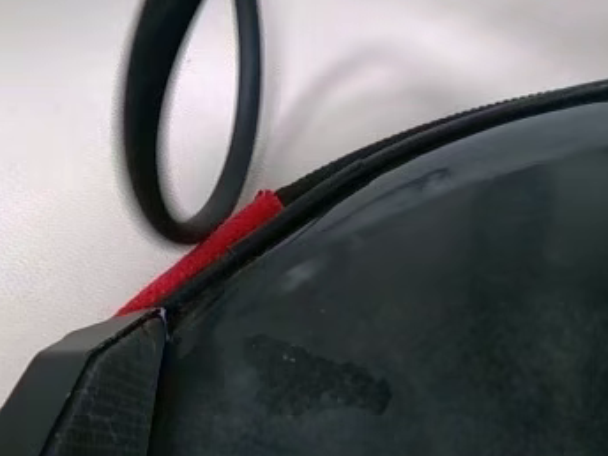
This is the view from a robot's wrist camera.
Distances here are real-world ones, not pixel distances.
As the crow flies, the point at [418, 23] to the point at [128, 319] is 105 mm.
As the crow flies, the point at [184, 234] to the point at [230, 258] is 10 mm.
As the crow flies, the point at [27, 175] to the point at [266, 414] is 69 mm.
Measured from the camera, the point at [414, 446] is 92 mm away.
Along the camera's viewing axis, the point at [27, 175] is 131 mm out.
